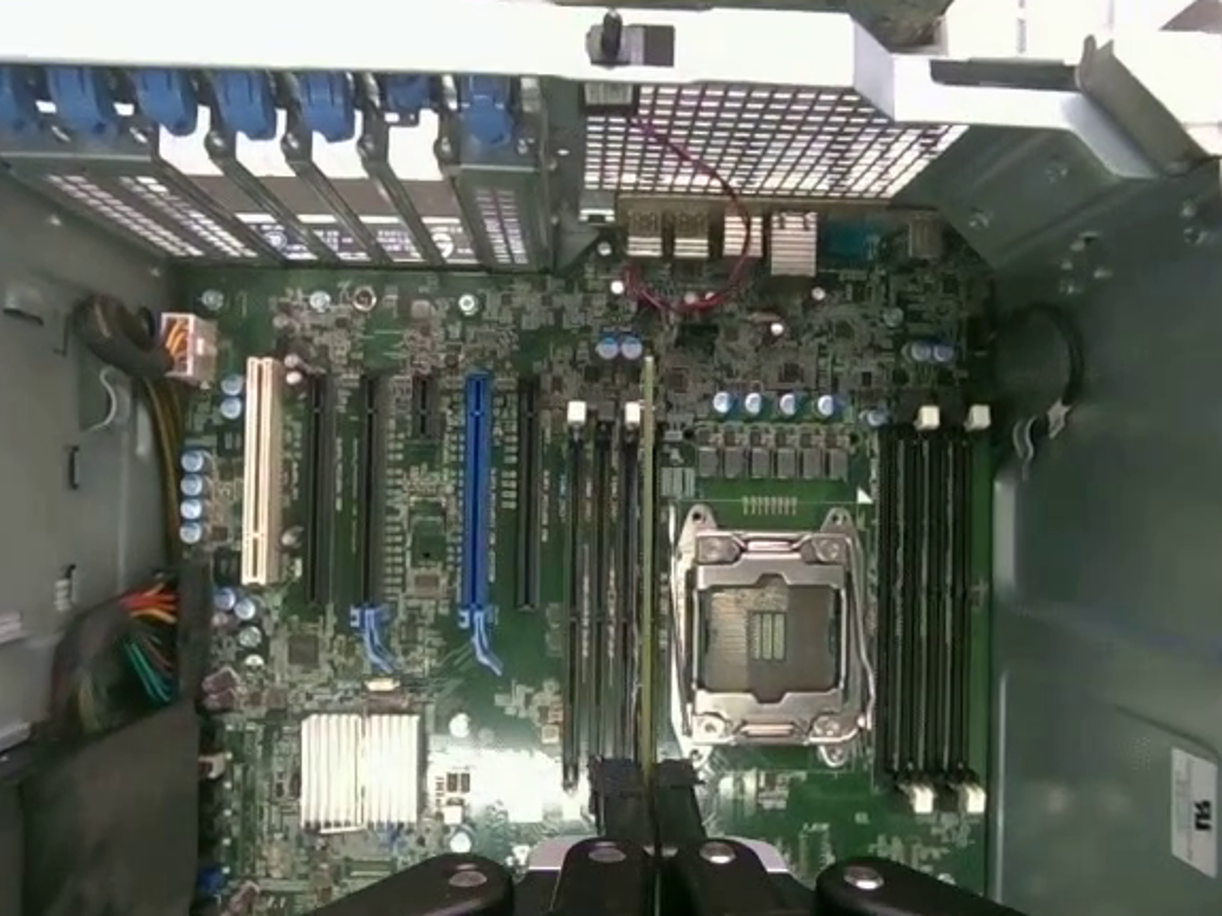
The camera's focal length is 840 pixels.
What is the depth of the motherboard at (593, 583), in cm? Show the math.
Real size ≈ 30.4 cm
Edges: (215, 604), (987, 563)
Size in pixels = √((987 − 215)² + (604 − 563)²) = 773 px
Distance from the camera = focal length × real size / size in pixels = 840 × 30.4 / 773 = 33.0 cm
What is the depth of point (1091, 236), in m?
0.250
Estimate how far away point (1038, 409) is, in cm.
30.8
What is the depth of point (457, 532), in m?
0.330
